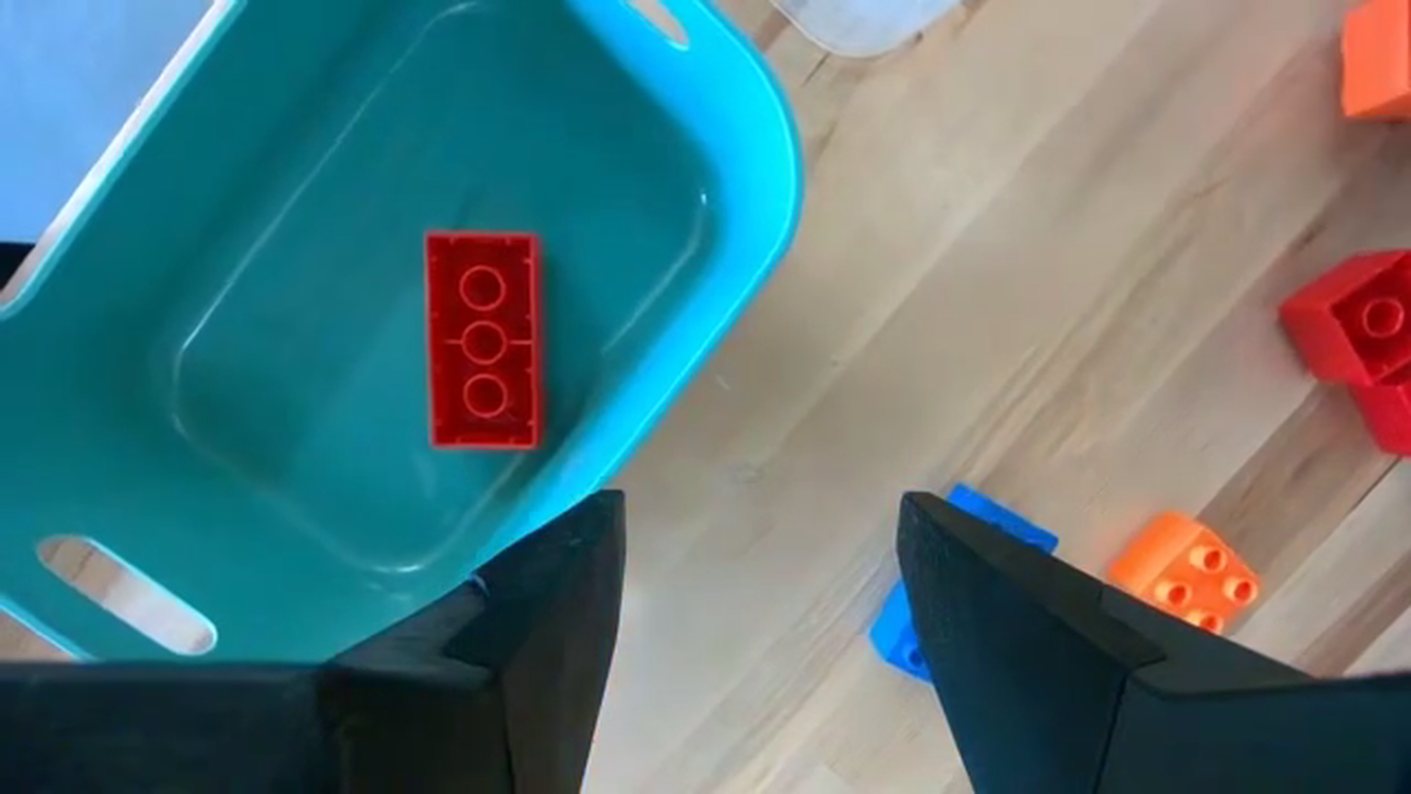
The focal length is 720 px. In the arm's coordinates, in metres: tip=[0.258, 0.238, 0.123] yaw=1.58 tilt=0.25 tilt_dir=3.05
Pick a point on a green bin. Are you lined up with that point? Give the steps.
Green bin: at (728, 179)
Where the gripper would land: (732, 420)
Gap right in the picture ~ -0.001 m
Gap up in the picture ~ 0.075 m
Picture right, in the arm's axes = (cos(yaw), sin(yaw)) = (cos(1.58), sin(1.58)) = (-0.009, 1.000)
Picture up, in the arm's axes = (-sin(yaw), cos(yaw)) = (-1.000, -0.009)
Move = gap right * picture right + gap up * picture up = -0.001 * (-0.009, 1.000) + 0.075 * (-1.000, -0.009) = (-0.075, -0.002) m
Goal = tip + move = (0.258, 0.238) + (-0.075, -0.002) = (0.183, 0.236) m
Length of the move = sqrt((-0.075)**2 + (-0.002)**2) = 0.075 m
Lined up (within 0.02 m)? 0.075 >= 0.02, so no
